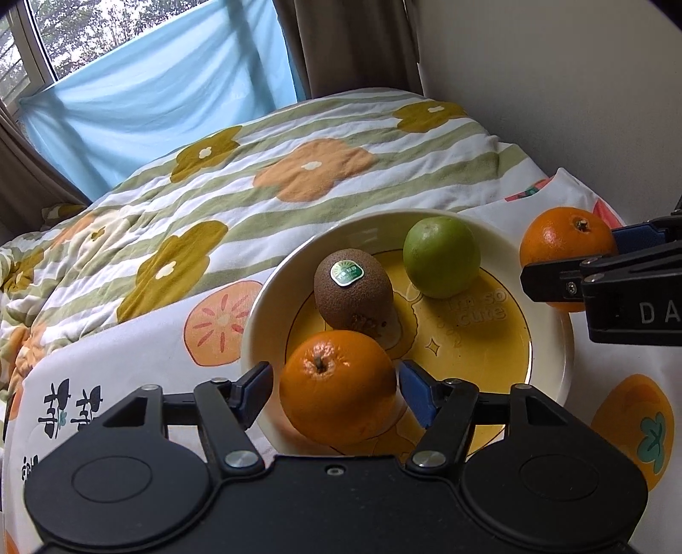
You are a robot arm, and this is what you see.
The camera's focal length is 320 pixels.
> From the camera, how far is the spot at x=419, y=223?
The camera is separated from the spot at x=419, y=223 by 0.203 meters.
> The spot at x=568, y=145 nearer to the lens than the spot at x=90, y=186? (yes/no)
Yes
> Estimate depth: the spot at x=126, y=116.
The range from the camera to the spot at x=126, y=116 is 1.048 meters.
